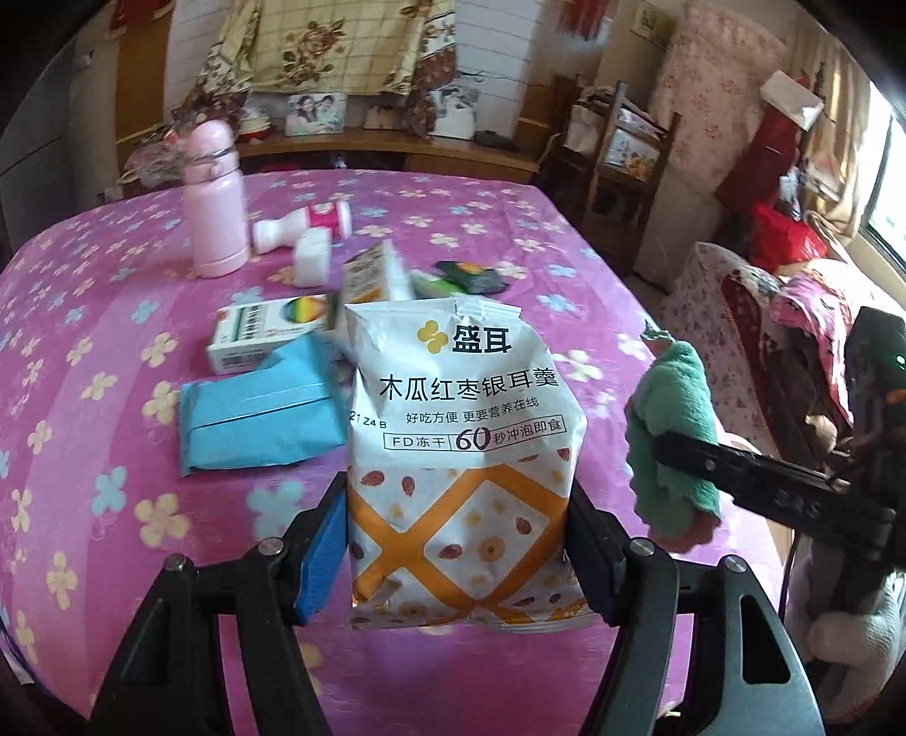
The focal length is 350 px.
If a pan meant to centre the blue tissue pack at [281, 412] went the right way but far too far, which edge of the view would the blue tissue pack drift toward, right or left?
Right

A hand reaching in from which edge of the photo is more likely to knock the blue tissue pack, left or right?
Left

